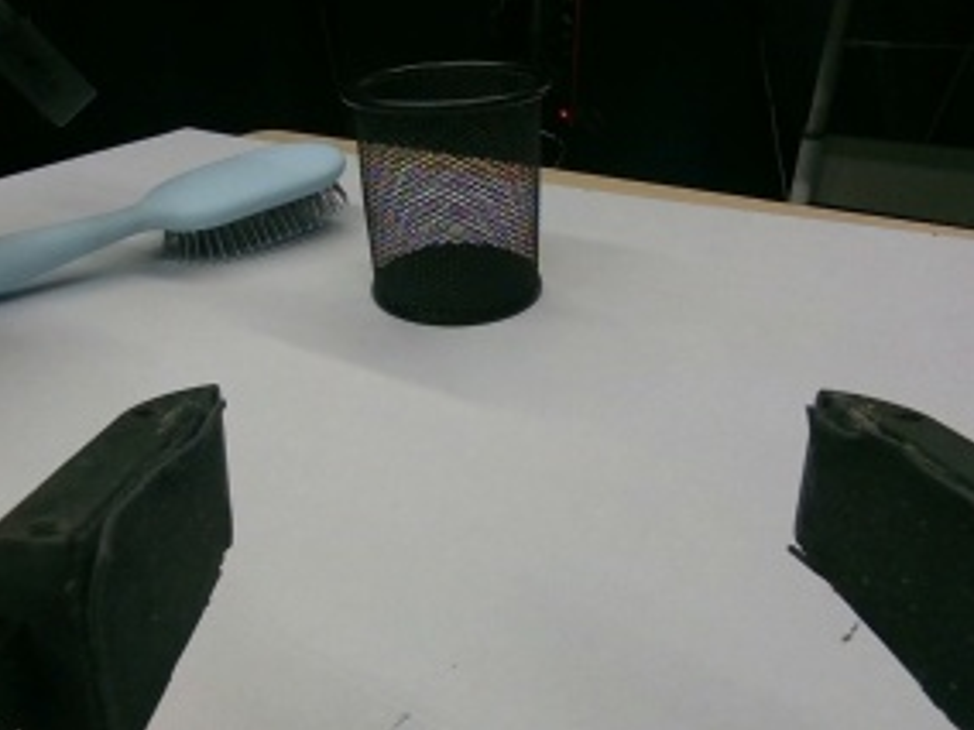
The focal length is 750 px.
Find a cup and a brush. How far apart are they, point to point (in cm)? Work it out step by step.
Cup: at (450, 190), depth ≈ 30.4 cm
Brush: at (149, 203), depth ≈ 39.9 cm
Offset in the image plane ≈ 16.2 cm
Depth offset = 39.9 - 30.4 = 9.5 cm
Straight-line distance = sqrt(offset in the image plane^2 + depth offset^2) = sqrt(16.2^2 + 9.5^2) = 18.8 cm
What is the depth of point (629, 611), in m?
0.198
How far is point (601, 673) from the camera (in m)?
0.183
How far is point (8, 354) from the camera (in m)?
0.330
